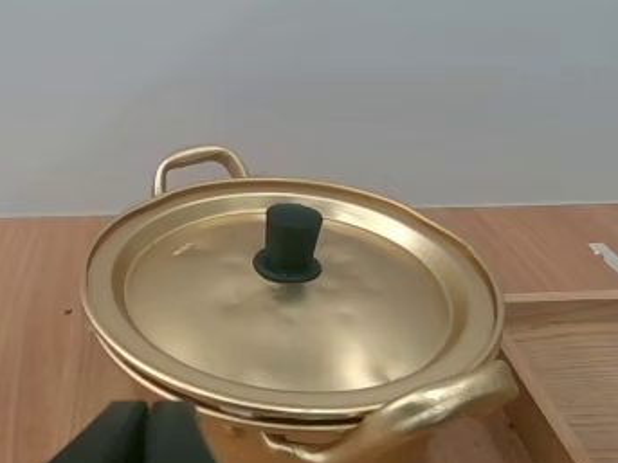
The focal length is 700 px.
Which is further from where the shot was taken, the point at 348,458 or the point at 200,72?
the point at 200,72

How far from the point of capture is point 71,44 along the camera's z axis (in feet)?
1.378

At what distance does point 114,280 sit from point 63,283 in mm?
141

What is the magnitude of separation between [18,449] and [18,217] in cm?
22.2

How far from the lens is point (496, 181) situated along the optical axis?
526 millimetres

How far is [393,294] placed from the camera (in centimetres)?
28.5

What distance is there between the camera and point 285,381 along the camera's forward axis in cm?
23.8

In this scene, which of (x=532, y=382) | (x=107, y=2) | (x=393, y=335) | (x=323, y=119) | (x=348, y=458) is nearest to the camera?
(x=348, y=458)

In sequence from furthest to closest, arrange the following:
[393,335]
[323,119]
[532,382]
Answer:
[323,119] → [532,382] → [393,335]

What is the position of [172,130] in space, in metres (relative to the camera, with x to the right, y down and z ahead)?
(-0.091, -0.067, 0.460)

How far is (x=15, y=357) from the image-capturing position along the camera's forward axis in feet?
1.115

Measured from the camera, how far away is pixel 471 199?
20.85 inches

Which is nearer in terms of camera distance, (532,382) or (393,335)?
(393,335)

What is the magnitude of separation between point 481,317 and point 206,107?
0.251 meters

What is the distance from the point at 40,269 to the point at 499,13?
13.00 inches

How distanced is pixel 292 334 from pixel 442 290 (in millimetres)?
76

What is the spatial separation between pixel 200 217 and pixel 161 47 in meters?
0.149

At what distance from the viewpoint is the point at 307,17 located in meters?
0.441

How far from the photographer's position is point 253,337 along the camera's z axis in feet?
0.828

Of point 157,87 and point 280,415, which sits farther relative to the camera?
point 157,87

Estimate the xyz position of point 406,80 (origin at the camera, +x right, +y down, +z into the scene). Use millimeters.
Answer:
(62, -99, 474)

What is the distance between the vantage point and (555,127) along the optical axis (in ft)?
1.681

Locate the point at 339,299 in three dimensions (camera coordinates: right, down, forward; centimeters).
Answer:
(1.1, 2.7, 27.4)
